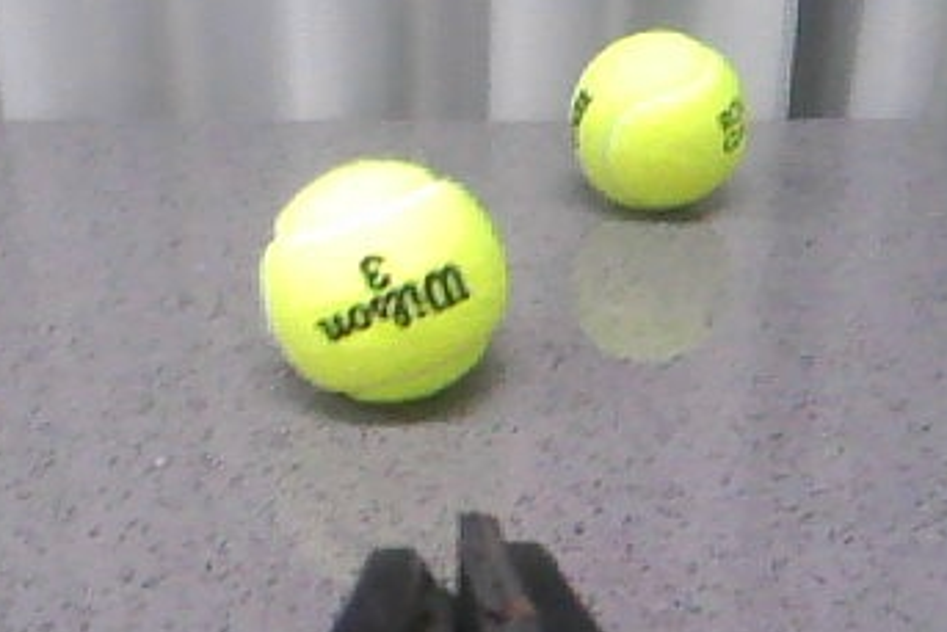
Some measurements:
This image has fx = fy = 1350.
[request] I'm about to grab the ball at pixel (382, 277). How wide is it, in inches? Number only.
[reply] 2.6
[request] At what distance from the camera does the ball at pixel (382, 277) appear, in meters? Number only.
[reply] 0.351
